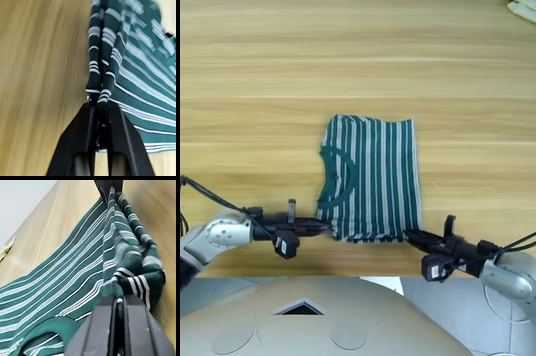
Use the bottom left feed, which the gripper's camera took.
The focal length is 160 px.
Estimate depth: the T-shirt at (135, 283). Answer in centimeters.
Approximately 9.2 centimeters.
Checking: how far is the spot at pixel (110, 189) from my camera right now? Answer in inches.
Approximately 8.7 inches.
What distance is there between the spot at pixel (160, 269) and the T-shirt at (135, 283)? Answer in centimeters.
Approximately 2.4 centimeters.
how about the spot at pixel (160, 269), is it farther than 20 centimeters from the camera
No.
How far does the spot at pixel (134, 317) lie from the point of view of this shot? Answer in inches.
Approximately 2.6 inches.
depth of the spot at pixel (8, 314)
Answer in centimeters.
Approximately 34.9 centimeters.
